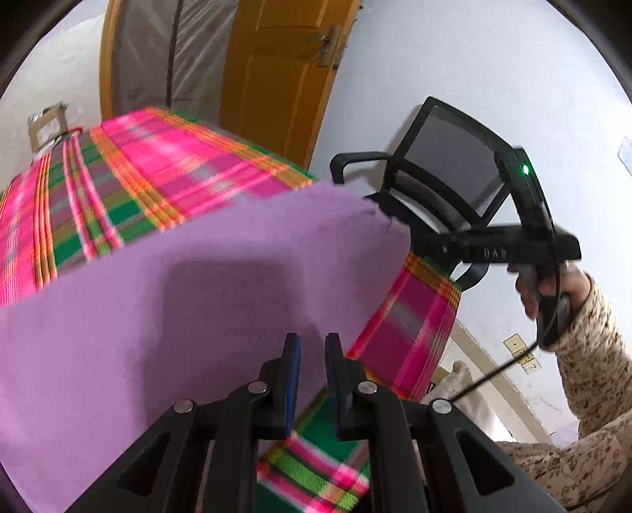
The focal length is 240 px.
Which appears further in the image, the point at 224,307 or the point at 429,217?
the point at 429,217

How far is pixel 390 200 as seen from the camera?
93.4 centimetres

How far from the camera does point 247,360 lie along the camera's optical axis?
139mm

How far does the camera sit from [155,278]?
14.8 centimetres

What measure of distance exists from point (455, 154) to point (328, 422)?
90.3 centimetres

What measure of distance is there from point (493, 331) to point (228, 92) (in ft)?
6.799

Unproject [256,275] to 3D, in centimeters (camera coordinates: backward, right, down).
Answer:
(-15.2, -3.6, -0.1)

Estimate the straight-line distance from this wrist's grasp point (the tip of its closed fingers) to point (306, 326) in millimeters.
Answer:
30

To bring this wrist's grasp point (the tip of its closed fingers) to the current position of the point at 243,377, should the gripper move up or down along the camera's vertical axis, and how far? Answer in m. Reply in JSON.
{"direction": "down", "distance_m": 0.025}

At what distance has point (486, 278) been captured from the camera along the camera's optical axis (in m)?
0.851

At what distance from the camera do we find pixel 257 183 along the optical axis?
25.6 centimetres

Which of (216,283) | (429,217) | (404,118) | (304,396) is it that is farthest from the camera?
(429,217)

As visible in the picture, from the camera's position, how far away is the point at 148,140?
0.934ft

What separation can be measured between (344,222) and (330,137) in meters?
1.123

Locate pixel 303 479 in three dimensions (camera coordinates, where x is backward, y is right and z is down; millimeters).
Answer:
(-104, -5, 117)

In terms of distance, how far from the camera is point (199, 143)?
0.963 feet

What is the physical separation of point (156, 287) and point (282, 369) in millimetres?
115

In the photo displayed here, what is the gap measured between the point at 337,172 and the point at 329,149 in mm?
569

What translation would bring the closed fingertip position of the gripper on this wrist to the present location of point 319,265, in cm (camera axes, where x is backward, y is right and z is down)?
(-4.0, 0.5, -4.3)

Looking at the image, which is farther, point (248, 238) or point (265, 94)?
point (265, 94)

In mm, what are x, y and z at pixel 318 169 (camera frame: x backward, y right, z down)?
(-1288, 28, -613)

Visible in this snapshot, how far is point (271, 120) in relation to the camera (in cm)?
100.0

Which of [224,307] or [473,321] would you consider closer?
[224,307]

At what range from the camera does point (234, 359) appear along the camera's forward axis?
0.137 meters

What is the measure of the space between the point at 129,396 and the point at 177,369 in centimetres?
3.9

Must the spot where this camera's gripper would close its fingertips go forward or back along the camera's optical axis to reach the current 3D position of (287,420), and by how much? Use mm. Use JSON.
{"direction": "back", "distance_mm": 61}

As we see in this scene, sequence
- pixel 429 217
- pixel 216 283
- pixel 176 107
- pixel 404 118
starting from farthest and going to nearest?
1. pixel 176 107
2. pixel 429 217
3. pixel 404 118
4. pixel 216 283
